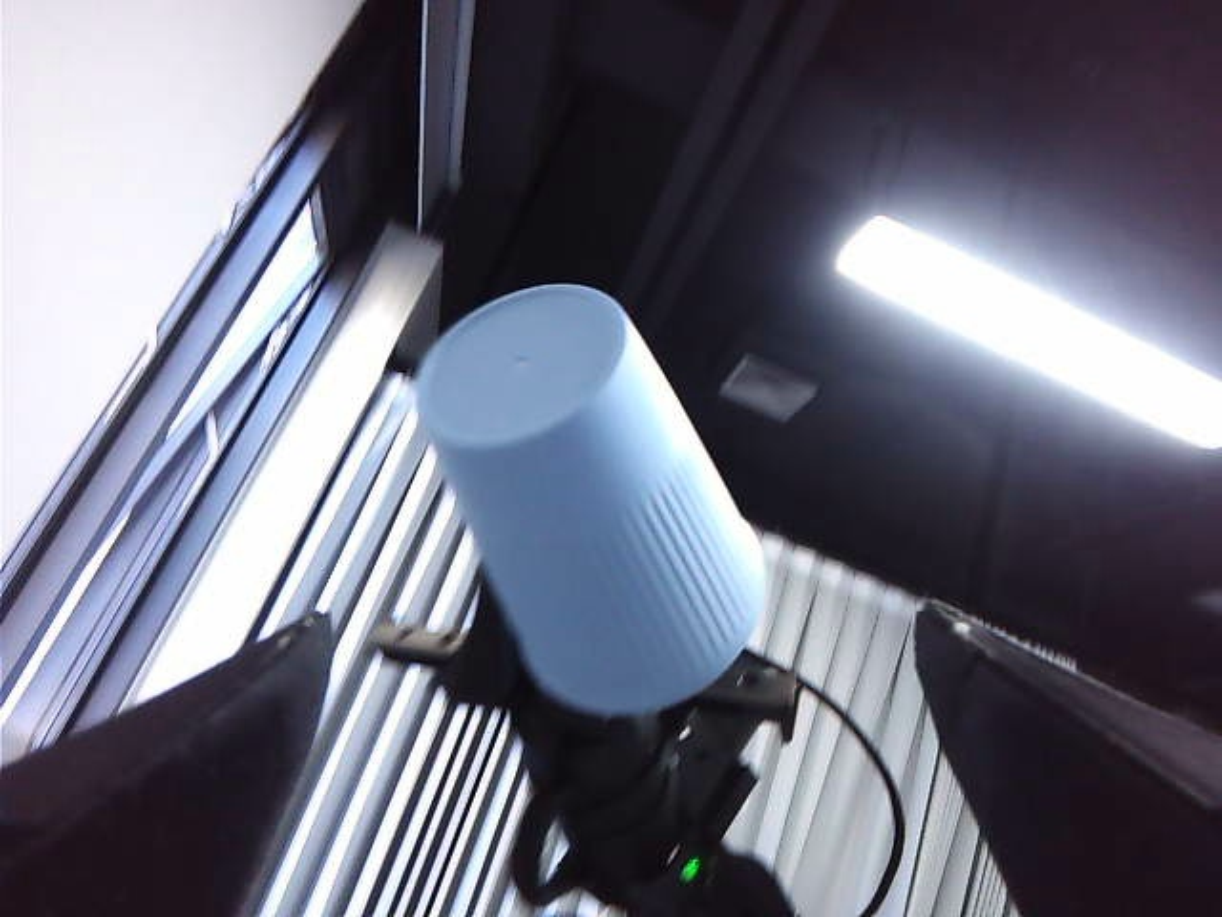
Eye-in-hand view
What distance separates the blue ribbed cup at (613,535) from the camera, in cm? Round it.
Its depth is about 23 cm.

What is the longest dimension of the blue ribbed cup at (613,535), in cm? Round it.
Maybe 13 cm.

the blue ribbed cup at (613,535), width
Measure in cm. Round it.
My estimate is 7 cm.

